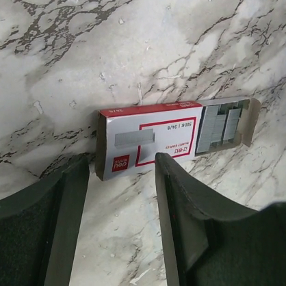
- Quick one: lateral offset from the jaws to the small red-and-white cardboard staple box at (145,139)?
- right by 0.5 inches
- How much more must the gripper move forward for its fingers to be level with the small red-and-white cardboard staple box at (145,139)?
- 0.4 inches
